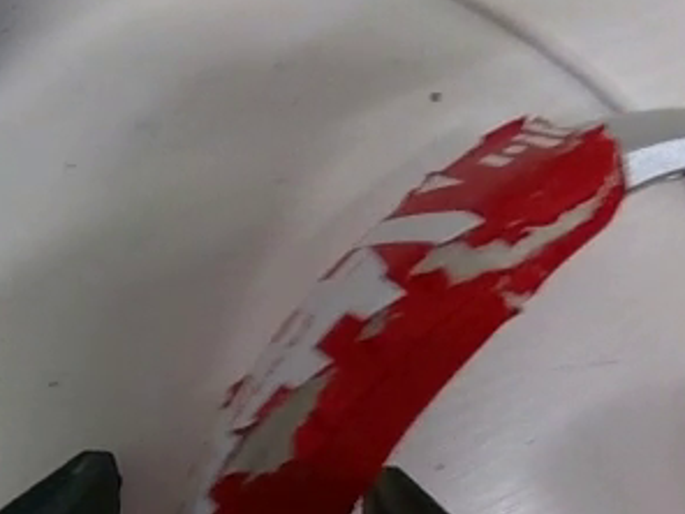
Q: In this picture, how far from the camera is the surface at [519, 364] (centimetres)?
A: Estimated at 17.1 cm.
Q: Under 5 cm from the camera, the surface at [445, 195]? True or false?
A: False.
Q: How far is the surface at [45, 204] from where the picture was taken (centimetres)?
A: Somewhere near 14.6 cm.
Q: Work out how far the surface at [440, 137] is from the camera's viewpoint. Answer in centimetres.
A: It's roughly 16.7 cm from the lens.
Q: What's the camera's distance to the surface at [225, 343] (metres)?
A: Roughly 0.154 m from the viewpoint.
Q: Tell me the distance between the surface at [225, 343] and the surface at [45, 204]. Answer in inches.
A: Roughly 1.5 in.
